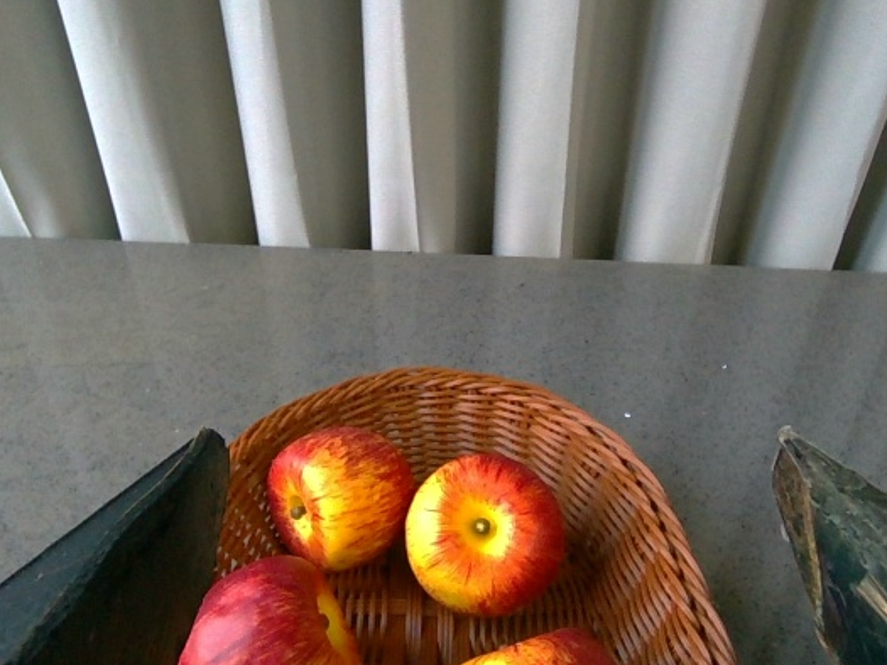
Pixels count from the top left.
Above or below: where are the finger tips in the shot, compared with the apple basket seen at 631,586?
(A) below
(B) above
(B) above
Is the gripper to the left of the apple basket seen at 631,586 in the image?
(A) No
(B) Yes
(B) Yes
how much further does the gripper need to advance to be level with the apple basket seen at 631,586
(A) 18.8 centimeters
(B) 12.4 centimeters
(B) 12.4 centimeters
